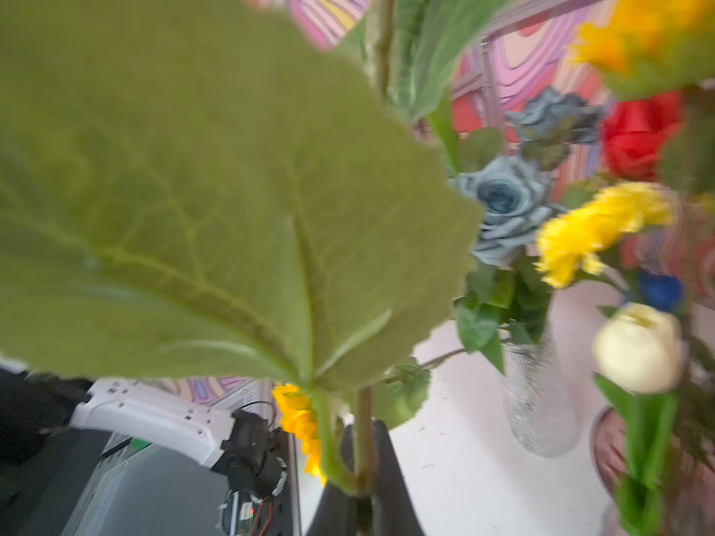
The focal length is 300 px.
**Which of pixel <584, 209> and pixel <503, 518> is at the front, depth-wise?**
Pixel <584, 209>

**Depth-wise, pixel <485, 250> or pixel <595, 214>: which comes first?**
Pixel <595, 214>

**I want to know how far pixel <491, 278> is from the camera. I need it in centimeters.**
24.2 cm

**What is the direct line distance between pixel <503, 518> and pixel <584, 209> in centimeters?**
38.8 cm

